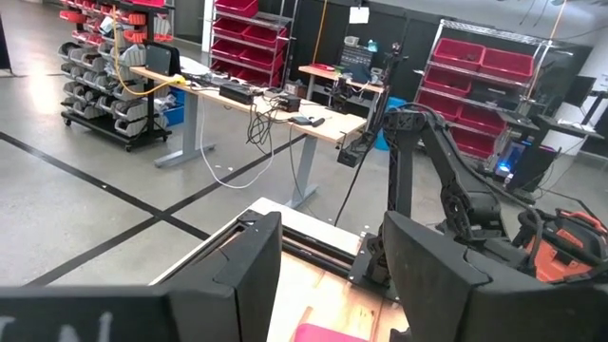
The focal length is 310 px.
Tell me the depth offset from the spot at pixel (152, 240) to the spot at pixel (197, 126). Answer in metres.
1.00 m
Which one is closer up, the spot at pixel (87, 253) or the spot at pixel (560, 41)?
The spot at pixel (87, 253)
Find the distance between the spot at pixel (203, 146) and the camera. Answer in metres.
3.34 m
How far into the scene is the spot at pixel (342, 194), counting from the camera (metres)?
3.04 m
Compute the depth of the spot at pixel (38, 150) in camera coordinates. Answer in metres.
2.65 m
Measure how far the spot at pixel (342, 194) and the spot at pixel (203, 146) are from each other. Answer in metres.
1.58 m
